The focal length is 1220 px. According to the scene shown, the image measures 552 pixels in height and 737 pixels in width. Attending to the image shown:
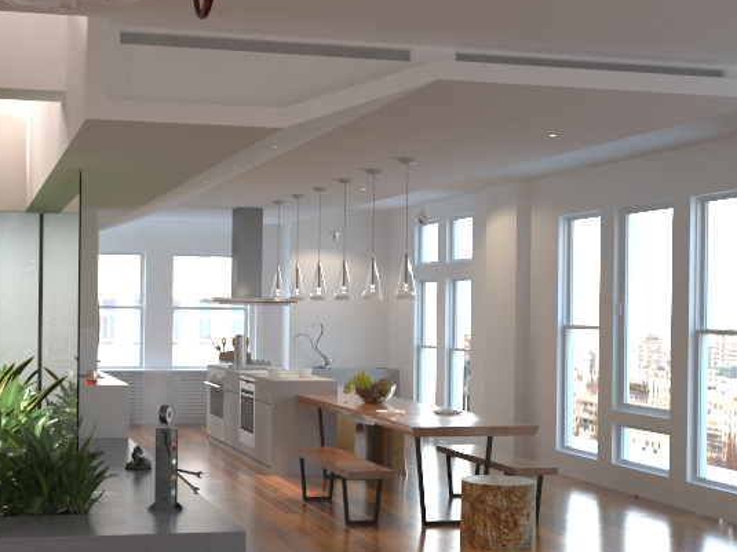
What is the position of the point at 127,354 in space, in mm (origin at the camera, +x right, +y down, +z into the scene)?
(-3027, 986, 15138)

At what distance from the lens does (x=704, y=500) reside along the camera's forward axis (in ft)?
29.8

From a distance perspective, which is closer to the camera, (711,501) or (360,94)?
(360,94)

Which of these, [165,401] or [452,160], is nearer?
[452,160]

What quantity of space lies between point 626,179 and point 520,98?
166 inches

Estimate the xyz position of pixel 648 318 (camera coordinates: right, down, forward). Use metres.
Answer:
(2.22, 0.35, 10.02)

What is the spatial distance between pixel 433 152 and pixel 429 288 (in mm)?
6375

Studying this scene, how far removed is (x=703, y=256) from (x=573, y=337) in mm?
2030

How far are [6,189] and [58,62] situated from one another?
430 centimetres

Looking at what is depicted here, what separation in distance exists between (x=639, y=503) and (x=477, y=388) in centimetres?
356

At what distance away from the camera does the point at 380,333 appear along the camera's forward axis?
51.0ft

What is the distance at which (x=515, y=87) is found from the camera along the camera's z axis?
5.94 metres

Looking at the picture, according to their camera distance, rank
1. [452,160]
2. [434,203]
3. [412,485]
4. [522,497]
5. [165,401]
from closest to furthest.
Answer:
[522,497] < [452,160] < [412,485] < [434,203] < [165,401]

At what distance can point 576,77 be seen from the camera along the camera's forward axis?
595 cm

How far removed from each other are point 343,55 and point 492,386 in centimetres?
700

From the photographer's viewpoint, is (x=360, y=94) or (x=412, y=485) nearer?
(x=360, y=94)

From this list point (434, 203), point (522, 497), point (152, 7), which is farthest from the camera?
point (434, 203)

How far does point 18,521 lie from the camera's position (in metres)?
5.99

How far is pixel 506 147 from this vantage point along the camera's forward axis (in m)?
8.11

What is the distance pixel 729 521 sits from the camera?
8804 mm

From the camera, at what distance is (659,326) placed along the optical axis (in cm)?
987

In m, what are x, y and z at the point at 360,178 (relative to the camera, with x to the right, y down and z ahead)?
(-0.07, -0.79, 9.97)

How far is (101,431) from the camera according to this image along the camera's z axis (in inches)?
390
